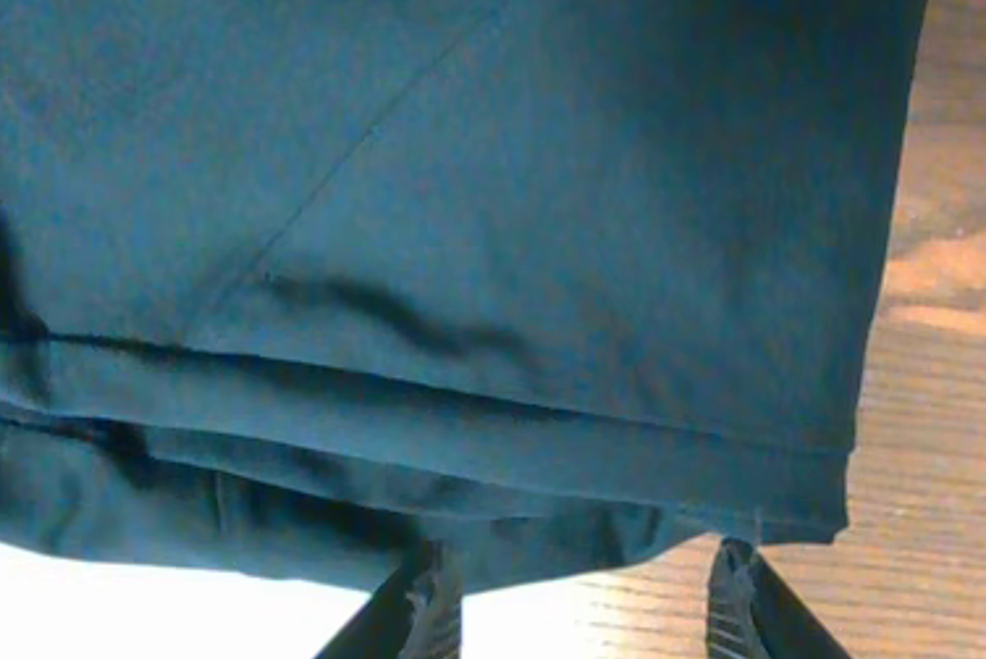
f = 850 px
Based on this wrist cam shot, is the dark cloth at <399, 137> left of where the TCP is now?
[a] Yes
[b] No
[a]
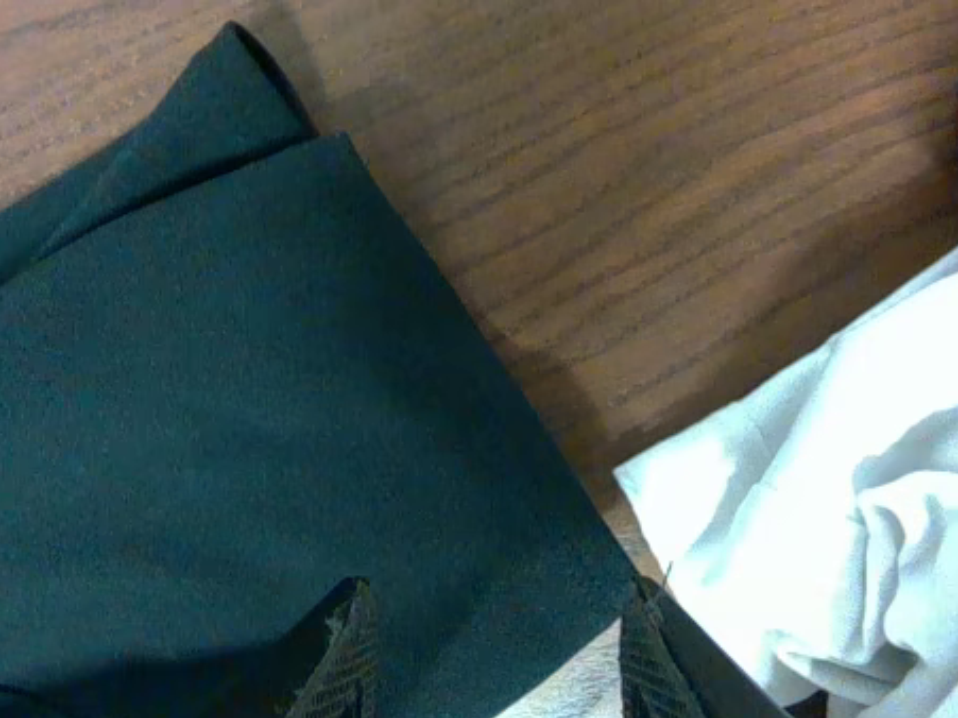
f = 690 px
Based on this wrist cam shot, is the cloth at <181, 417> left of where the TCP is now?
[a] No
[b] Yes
[b]
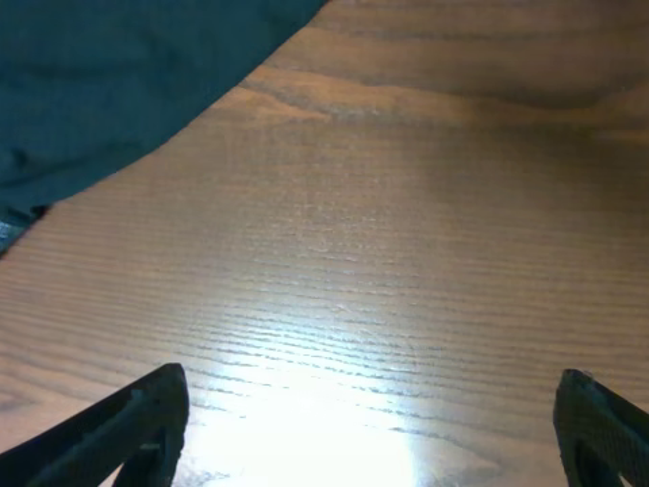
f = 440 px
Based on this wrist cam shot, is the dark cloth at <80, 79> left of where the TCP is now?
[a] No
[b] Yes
[b]
